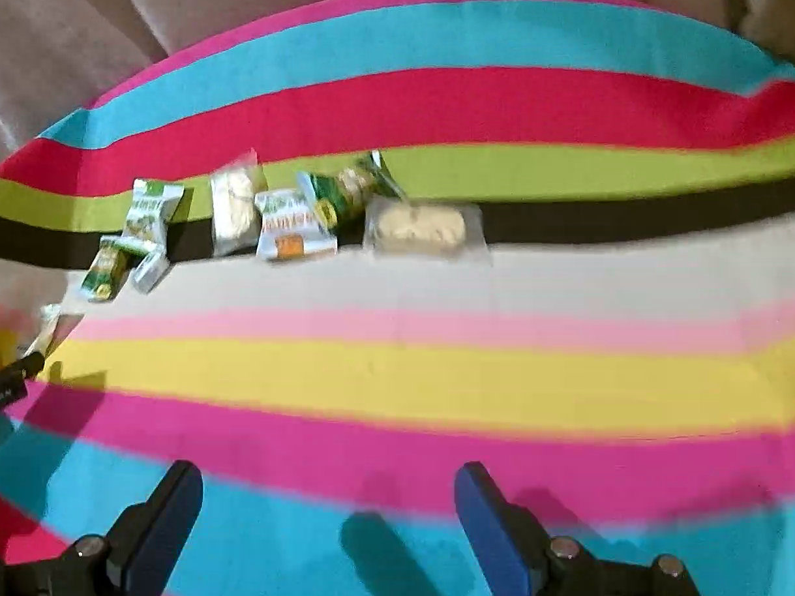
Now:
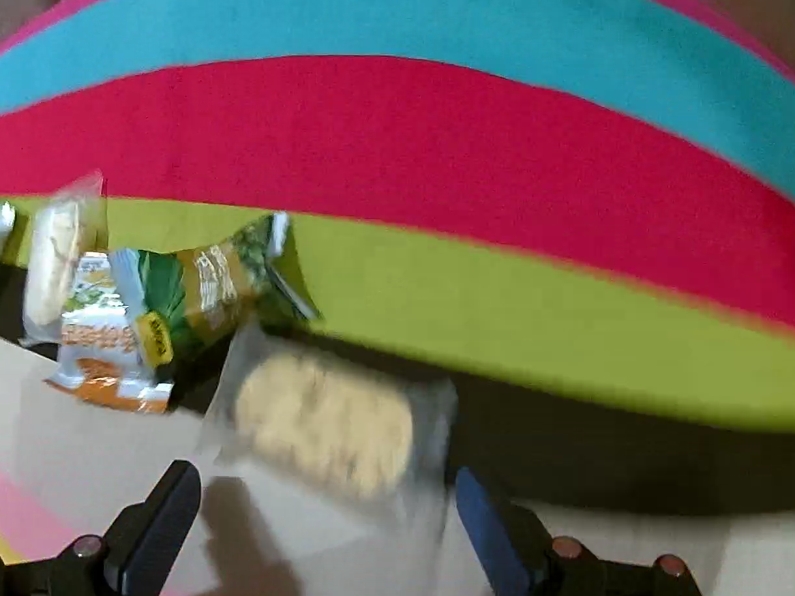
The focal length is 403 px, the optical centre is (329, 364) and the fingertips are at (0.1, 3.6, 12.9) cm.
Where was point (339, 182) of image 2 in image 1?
[406, 130]
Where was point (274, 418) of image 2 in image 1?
[400, 225]
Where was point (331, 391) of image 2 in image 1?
[420, 217]
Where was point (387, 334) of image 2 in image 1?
[441, 191]
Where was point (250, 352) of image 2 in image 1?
[379, 206]
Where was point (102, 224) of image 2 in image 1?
[261, 178]
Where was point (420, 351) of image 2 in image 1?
[459, 195]
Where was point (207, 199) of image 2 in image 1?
[330, 152]
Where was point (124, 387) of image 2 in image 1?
[307, 246]
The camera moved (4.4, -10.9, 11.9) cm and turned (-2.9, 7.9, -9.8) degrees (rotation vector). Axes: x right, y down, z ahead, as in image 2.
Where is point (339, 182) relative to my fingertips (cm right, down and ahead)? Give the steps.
Same point in image 1: (406, 130)
Lens distortion: too large to triangulate
Estimated depth ≈ 13.5 cm
Right of the camera ≈ 0.4 cm
Down from the camera ≈ -6.6 cm
Offset = (right, down, depth) - fingertips = (0.4, -6.6, 13.5) - (0.1, 3.6, 12.9) = (0.3, -10.2, 0.6) cm
Would the fingertips close on that exact spot? no
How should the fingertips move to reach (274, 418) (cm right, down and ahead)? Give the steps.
Same point in image 1: (400, 225)
Lens distortion: small
Corrected for the turn = (400, 225) rotated by (2.9, -7.9, 9.8) degrees = (369, 214)
Disparity in y = 214 - 418 = -204 px
Pixels from centre = 214 - 364 = -150 px
Depth = (focal length * move down - pixels from centre * move ahead) / disparity = (403 * (-10.9) - (-150) * 11.9) / (-204) = (-4392.7 - (-1785)) / (-204) = -2607.7 / (-204) = 12.8 cm
Right of the camera = (x - centre x) * depth / focal length = (274 - 329) * 12.8 / 403 = -1.7 cm
Down from the camera = (y - centre y) * depth / focal length = (418 - 364) * 12.8 / 403 = 1.7 cm
Offset = (right, down, depth) - fingertips = (-1.7, 1.7, 12.8) - (0.1, 3.6, 12.9) = (-1.8, -1.9, -0.1) cm
Would the fingertips close on that exact spot? no
